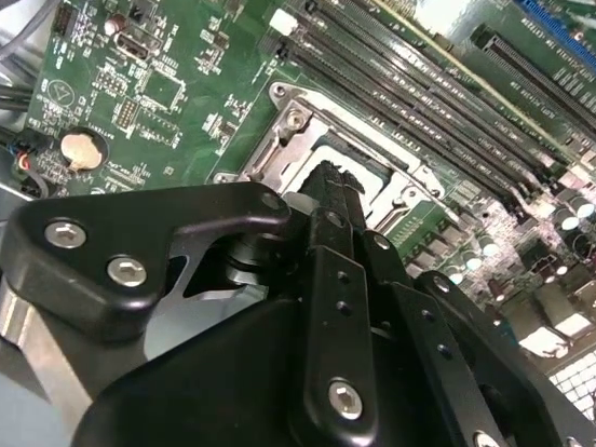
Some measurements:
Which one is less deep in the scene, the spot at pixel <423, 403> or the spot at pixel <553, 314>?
spot at pixel <423, 403>
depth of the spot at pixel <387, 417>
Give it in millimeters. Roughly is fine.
71
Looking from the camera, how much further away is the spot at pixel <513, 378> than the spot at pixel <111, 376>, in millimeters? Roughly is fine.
27
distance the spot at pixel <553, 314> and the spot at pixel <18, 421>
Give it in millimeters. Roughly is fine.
258
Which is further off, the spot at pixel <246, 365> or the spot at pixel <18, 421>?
spot at pixel <18, 421>
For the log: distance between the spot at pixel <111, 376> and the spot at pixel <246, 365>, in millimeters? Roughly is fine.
20
